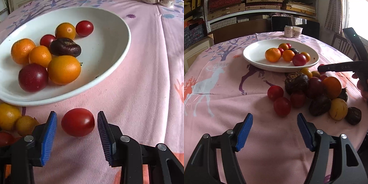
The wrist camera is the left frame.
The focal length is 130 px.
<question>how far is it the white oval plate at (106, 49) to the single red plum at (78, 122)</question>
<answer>12.5 cm.</answer>
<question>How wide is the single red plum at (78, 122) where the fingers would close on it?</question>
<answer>3.4 cm.</answer>
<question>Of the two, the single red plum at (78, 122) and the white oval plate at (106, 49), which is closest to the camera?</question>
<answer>The single red plum.</answer>
